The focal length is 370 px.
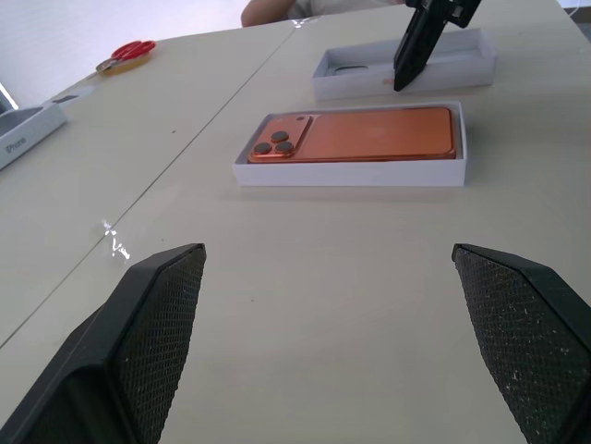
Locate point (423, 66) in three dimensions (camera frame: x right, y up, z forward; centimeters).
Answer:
(12.5, 15.2, 34.9)

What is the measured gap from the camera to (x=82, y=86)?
2.247 ft

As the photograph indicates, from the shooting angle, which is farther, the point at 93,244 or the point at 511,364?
the point at 93,244

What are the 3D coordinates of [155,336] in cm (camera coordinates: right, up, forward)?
(-2.6, -2.2, 6.9)

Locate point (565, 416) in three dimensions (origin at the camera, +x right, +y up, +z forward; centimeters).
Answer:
(4.6, -3.3, 6.1)

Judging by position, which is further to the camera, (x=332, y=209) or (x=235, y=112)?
(x=235, y=112)

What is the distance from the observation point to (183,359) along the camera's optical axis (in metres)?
0.085

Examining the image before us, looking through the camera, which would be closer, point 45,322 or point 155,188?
point 45,322

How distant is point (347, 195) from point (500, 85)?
7.96 inches

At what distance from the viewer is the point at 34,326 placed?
0.239m

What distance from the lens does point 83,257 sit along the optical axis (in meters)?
0.282

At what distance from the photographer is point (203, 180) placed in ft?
1.074

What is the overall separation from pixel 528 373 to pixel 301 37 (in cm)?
64.0

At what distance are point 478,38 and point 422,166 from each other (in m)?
0.262

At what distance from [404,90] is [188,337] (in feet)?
1.163

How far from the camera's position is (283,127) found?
326mm

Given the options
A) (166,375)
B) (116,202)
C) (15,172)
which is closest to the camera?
(166,375)

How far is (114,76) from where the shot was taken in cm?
69.0

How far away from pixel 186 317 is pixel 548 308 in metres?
0.076

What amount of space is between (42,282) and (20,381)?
0.279ft

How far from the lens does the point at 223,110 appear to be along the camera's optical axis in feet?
1.452

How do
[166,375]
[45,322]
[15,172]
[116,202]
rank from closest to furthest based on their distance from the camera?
[166,375] → [45,322] → [116,202] → [15,172]

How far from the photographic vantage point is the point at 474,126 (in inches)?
11.63
